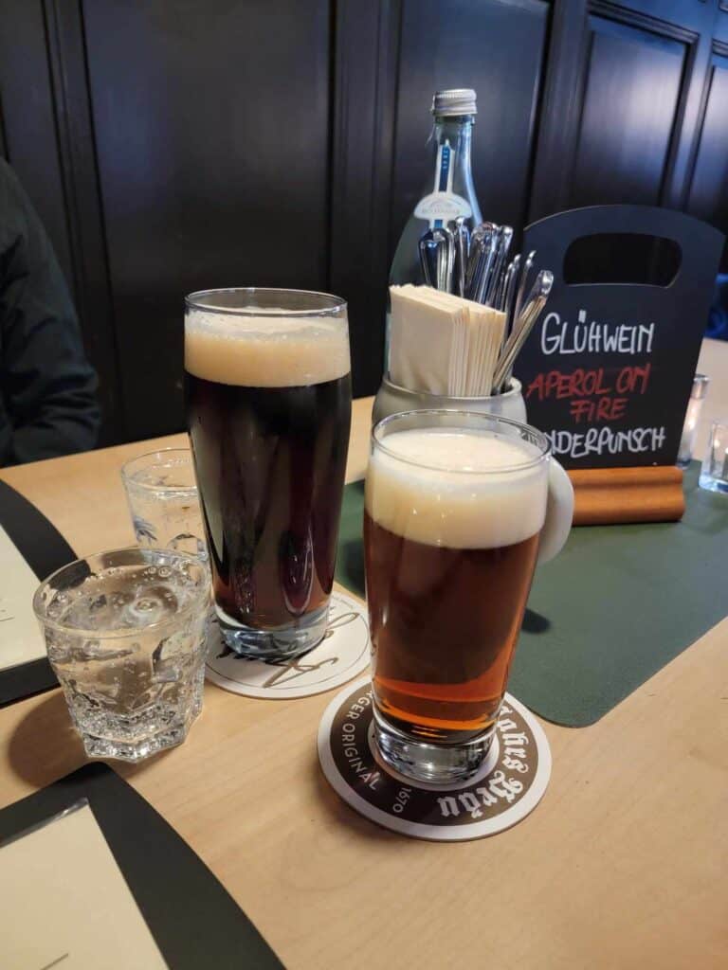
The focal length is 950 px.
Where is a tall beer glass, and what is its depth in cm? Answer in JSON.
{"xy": [269, 457], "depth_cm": 44.7}
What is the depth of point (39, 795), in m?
0.385
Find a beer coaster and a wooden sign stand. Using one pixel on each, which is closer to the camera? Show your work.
Beer coaster: at (435, 802), depth ≈ 39.5 cm
Wooden sign stand: at (627, 494), depth ≈ 65.1 cm
Comparison: 39.5 < 65.1
Closer: beer coaster
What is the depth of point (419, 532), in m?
0.382
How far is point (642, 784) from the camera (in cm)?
40.7
